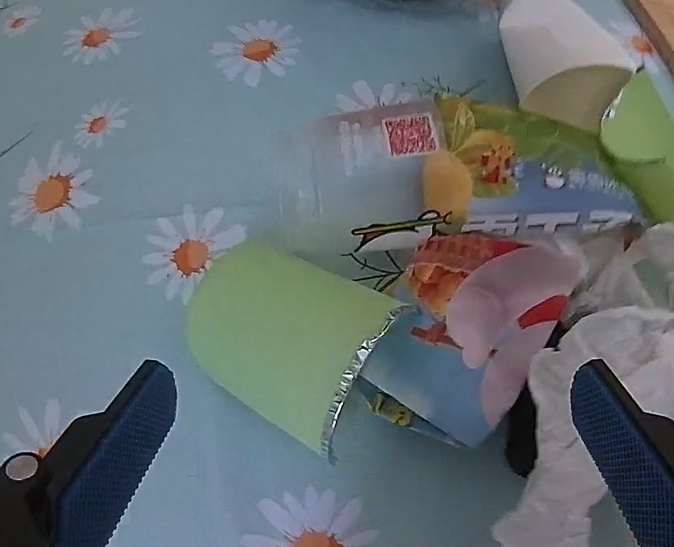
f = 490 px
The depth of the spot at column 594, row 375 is 96 millimeters.
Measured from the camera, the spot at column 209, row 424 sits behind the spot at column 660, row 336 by 58 millimeters.
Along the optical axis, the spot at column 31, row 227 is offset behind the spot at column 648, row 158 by 45 millimeters.
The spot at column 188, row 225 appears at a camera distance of 247 millimeters.
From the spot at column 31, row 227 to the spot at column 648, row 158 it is 335 millimeters.
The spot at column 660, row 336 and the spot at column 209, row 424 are 192 millimeters apart.
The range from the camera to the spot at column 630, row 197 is 200 millimeters.
